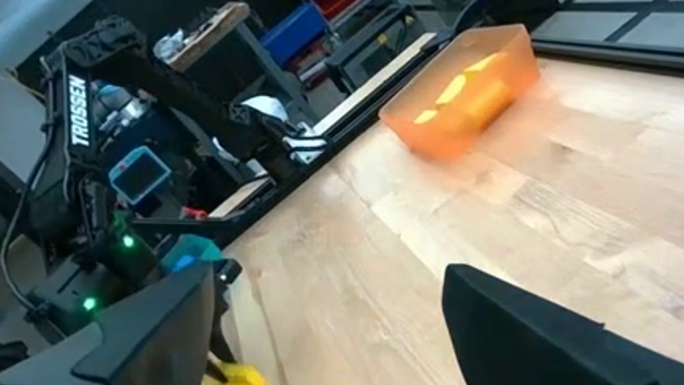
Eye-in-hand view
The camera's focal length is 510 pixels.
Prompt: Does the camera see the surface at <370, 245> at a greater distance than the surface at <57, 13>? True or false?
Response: false

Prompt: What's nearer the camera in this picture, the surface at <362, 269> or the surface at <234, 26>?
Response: the surface at <362, 269>

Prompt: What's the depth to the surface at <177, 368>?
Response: 3.0 inches

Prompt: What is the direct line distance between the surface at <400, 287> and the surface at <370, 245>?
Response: 3.8 inches

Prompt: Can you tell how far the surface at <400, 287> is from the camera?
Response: 21.0 inches

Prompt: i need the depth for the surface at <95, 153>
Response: 20.0 inches

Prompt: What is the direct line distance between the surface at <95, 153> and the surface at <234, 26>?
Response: 91.2 inches

